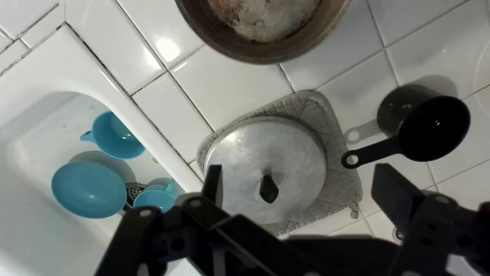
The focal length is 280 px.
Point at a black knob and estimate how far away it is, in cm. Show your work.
Pixel: (269, 188)
Opposite edges: (259, 194), (275, 184)
Apparent size = sqrt((275 - 259)**2 + (194 - 184)**2) = 19 px
Actual size ~ 2.2 cm
Depth = focal length * actual size / apparent size = 280 * 2.2 / 19 = 32.4 cm
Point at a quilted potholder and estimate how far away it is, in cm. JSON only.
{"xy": [341, 188], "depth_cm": 38.6}
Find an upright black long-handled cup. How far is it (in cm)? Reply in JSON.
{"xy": [432, 127], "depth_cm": 31.7}
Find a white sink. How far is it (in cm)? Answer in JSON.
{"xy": [69, 69], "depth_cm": 31.5}
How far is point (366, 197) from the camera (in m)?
0.41
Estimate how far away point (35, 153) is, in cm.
55.9
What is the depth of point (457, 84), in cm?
34.0
